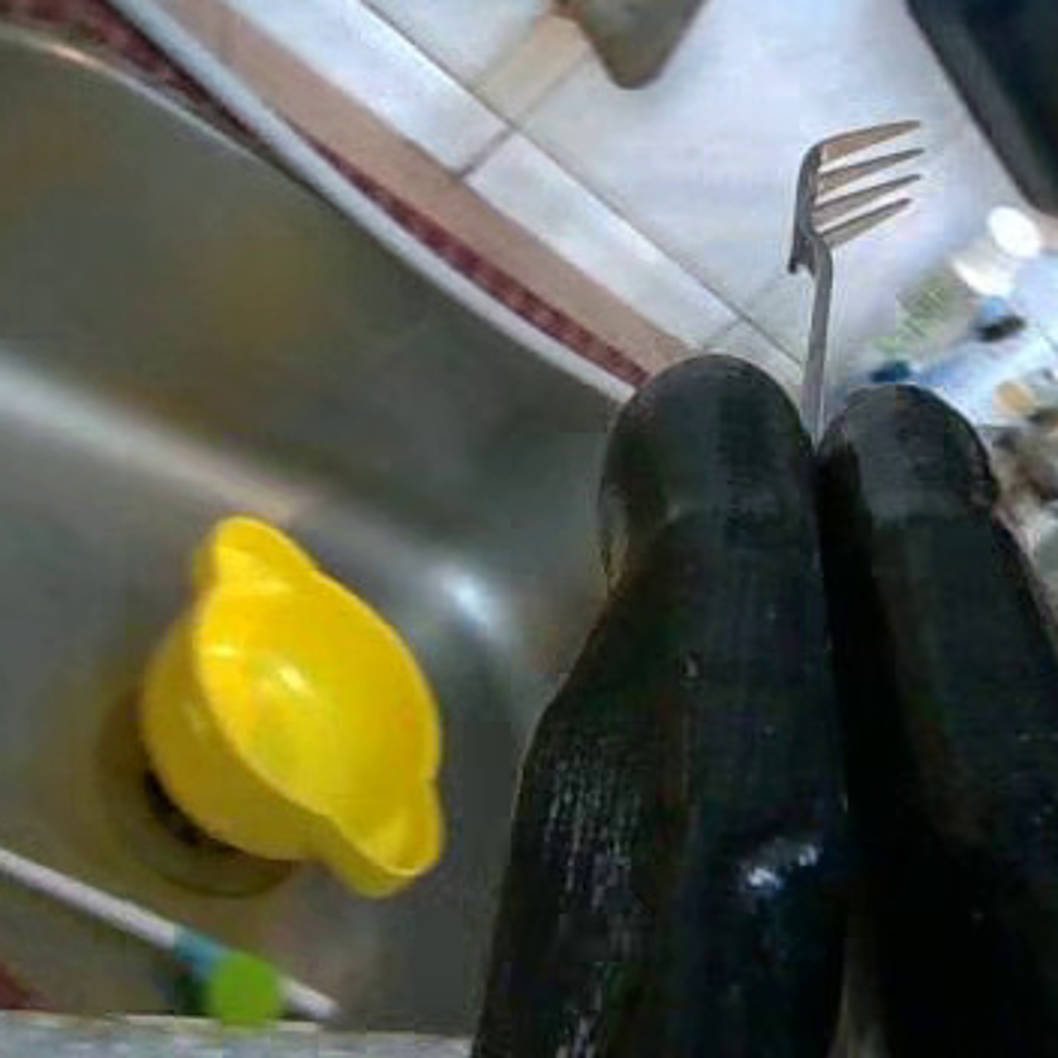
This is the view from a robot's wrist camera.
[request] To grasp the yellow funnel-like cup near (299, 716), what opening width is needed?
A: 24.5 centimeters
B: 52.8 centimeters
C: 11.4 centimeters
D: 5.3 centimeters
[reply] C: 11.4 centimeters
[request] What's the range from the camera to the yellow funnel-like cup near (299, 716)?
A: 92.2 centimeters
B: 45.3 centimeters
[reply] B: 45.3 centimeters
